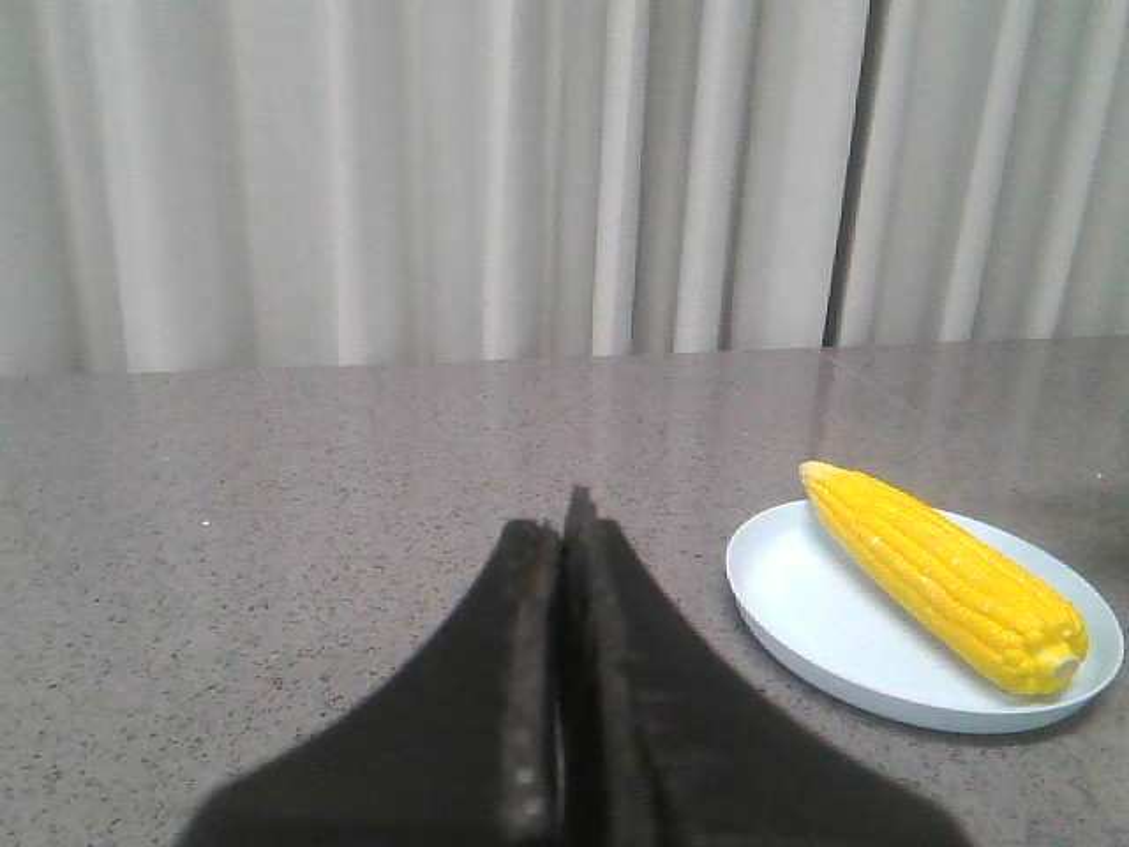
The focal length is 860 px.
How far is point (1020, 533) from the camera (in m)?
0.529
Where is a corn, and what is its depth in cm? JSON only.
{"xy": [1006, 622], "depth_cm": 38.0}
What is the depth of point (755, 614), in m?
0.431
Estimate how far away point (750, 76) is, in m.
0.807
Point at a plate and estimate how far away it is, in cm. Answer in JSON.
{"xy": [814, 607], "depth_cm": 44.3}
